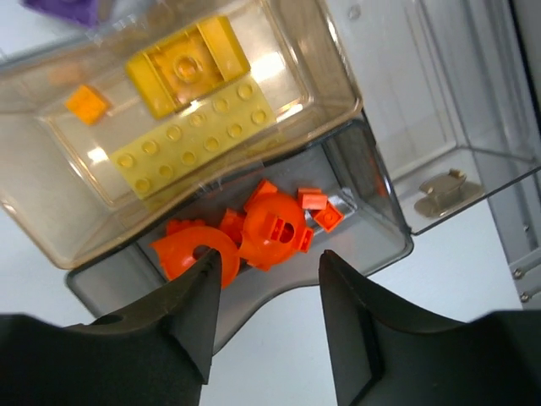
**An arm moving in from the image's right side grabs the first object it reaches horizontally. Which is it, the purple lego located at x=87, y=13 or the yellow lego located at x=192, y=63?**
the yellow lego

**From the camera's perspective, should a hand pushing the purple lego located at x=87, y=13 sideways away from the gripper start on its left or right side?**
right

